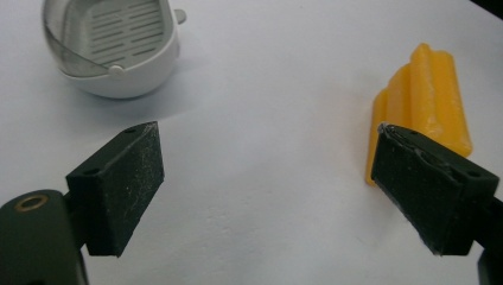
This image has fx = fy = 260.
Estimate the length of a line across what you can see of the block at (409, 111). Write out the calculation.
Physical size ~ 7.3 cm
Opposite edges: (372, 120), (461, 100)
Size in the image = sqrt((461 - 372)**2 + (120 - 100)**2) = 91 px
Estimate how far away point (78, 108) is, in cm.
19.8
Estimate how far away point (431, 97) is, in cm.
17.0
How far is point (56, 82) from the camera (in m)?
0.208
